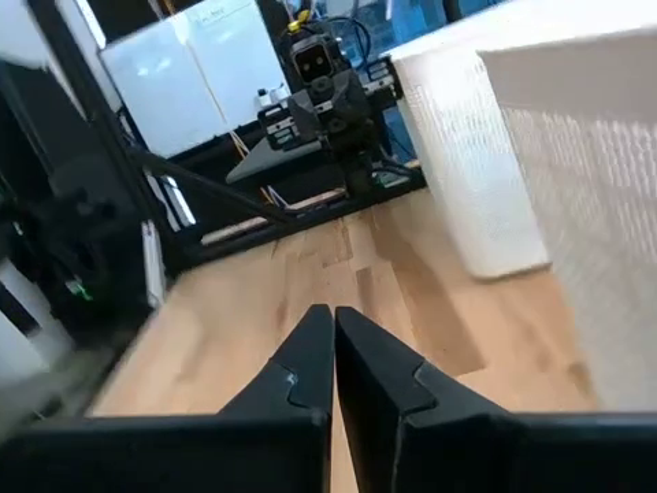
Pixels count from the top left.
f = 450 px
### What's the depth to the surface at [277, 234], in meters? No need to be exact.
0.80

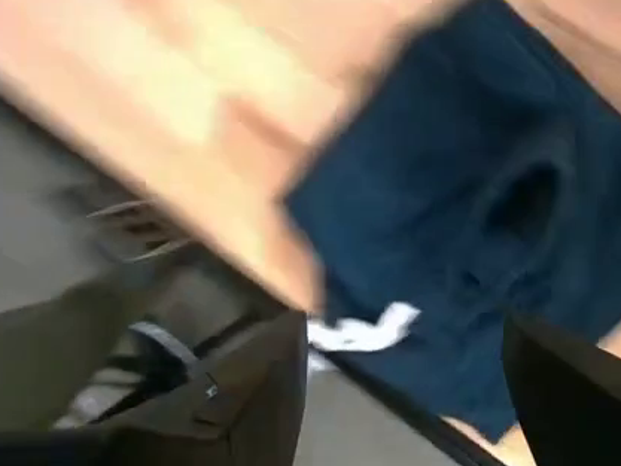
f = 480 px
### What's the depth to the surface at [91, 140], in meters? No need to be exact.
0.37

